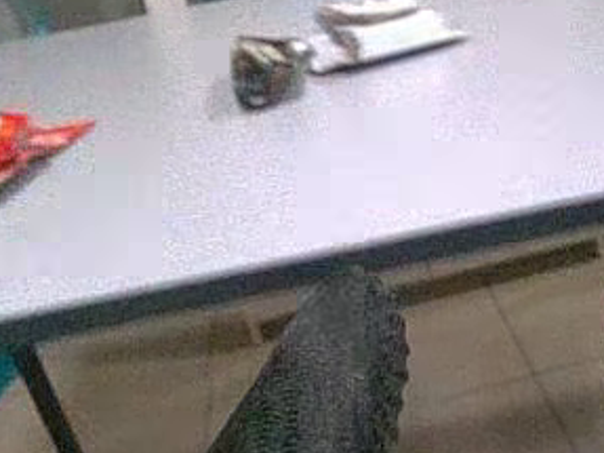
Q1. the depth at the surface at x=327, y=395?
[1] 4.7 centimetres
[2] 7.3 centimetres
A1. 2

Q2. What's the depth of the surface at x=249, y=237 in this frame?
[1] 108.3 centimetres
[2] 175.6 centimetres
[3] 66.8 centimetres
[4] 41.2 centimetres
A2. 4

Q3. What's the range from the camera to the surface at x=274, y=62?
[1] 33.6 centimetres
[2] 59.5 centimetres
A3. 2

